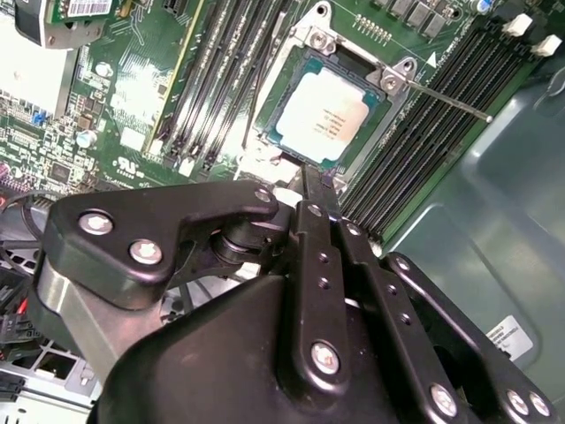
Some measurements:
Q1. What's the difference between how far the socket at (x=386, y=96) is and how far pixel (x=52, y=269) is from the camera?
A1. About 13.1cm further away.

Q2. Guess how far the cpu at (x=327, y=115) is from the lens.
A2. Estimated at 19.8cm.

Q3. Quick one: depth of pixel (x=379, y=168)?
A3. Depth: 22.2cm.

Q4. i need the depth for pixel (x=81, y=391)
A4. Estimated at 21.9cm.

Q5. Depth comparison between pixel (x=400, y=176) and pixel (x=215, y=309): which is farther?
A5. Pixel (x=400, y=176) is farther.

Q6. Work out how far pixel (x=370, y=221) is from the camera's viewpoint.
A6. Pixel (x=370, y=221) sits about 24.0cm away.

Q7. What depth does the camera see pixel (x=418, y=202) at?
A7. The camera is 23.4cm from pixel (x=418, y=202).

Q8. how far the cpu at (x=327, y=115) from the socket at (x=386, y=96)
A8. It's about 3.6cm.

